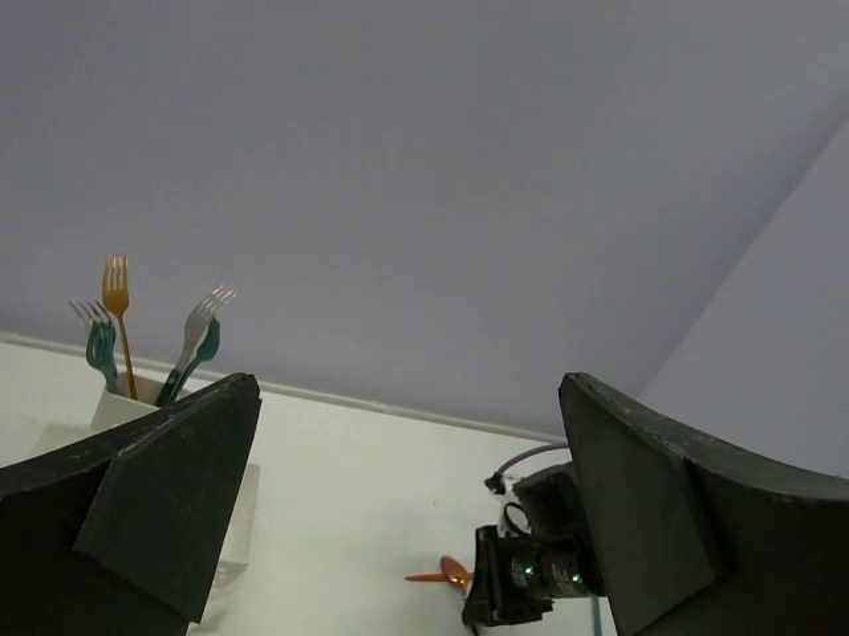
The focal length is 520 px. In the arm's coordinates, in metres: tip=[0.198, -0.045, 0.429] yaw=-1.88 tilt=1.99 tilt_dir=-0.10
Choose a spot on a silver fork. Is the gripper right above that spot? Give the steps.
Silver fork: at (204, 305)
Going straight down, the gripper lands: below the picture
Gap right in the picture ≈ -0.146 m
Gap up in the picture ≈ 0.345 m
Picture right, in the arm's axes = (cos(yaw), sin(yaw)) = (cos(-1.88), sin(-1.88)) = (-0.304, -0.953)
Picture up, in the arm's axes = (-sin(yaw), cos(yaw)) = (0.953, -0.304)
Move = gap right × picture right + gap up × picture up = -0.146 × (-0.304, -0.953) + 0.345 × (0.953, -0.304) = (0.373, 0.034) m
Goal = tip + move = (0.198, -0.045) + (0.373, 0.034) = (0.571, -0.011) m
Distance to move = √(0.373² + 0.034²) = 0.375 m
Lined up (within 0.02 m)? 0.375 ≥ 0.02, so no
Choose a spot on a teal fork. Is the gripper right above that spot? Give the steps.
Teal fork: at (108, 337)
Going straight down, the gripper lands: below the picture
Gap right in the picture ≈ -0.196 m
Gap up in the picture ≈ 0.269 m
Picture right, in the arm's axes = (cos(yaw), sin(yaw)) = (cos(-1.88), sin(-1.88)) = (-0.304, -0.953)
Picture up, in the arm's axes = (-sin(yaw), cos(yaw)) = (0.953, -0.304)
Move = gap right × picture right + gap up × picture up = -0.196 × (-0.304, -0.953) + 0.269 × (0.953, -0.304) = (0.316, 0.105) m
Goal = tip + move = (0.198, -0.045) + (0.316, 0.105) = (0.514, 0.060) m
Distance to move = √(0.316² + 0.105²) = 0.333 m
Lined up (within 0.02 m)? 0.333 ≥ 0.02, so no
